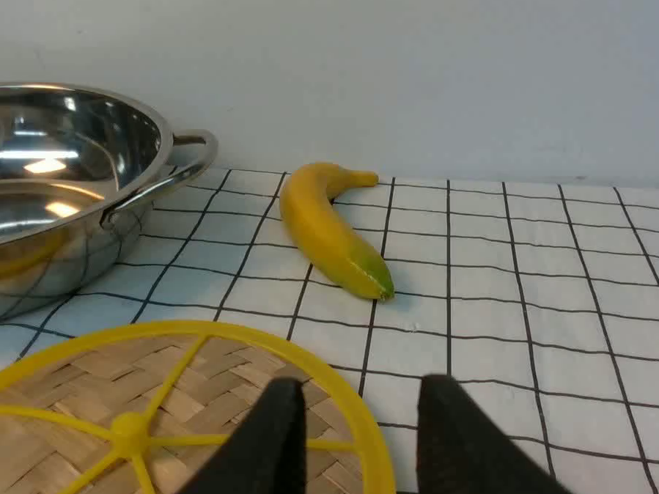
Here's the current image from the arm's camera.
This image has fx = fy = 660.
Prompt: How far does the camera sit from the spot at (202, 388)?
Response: 32.8 cm.

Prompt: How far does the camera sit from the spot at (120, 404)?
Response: 31.6 cm.

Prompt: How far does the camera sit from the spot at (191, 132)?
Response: 46.2 cm.

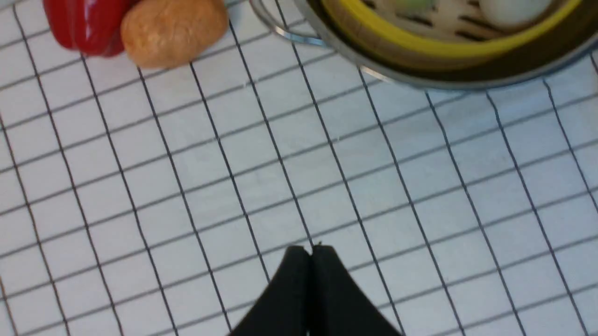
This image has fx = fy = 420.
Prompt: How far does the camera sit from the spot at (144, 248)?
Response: 38.1 cm.

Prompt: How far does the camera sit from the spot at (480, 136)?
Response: 36.4 cm.

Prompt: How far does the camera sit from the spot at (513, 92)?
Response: 36.3 cm.

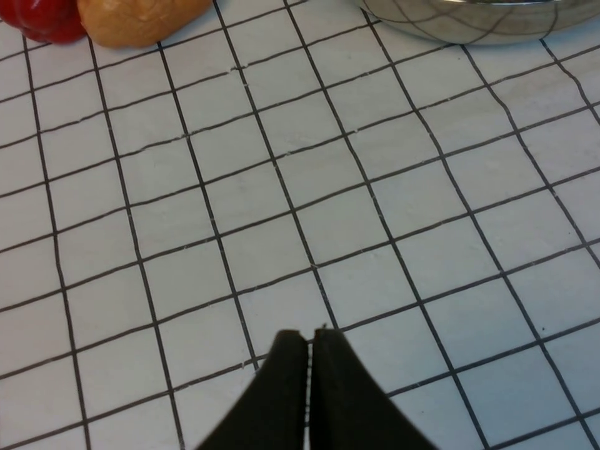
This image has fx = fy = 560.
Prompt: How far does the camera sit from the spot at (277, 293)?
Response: 31.3 cm.

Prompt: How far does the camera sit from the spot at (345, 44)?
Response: 38.0 cm.

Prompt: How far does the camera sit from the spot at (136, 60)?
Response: 39.1 cm.

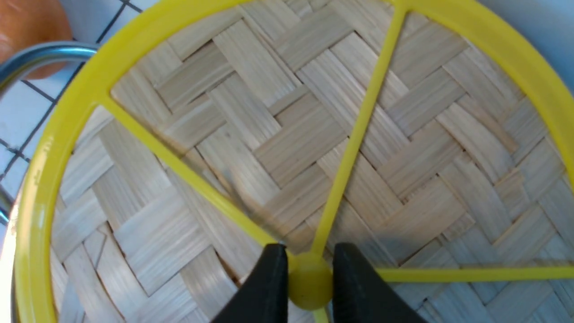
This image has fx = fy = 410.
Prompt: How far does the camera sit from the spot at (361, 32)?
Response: 13.9 cm.

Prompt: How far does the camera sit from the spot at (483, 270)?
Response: 13.3 cm.

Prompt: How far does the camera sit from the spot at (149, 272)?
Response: 13.3 cm.

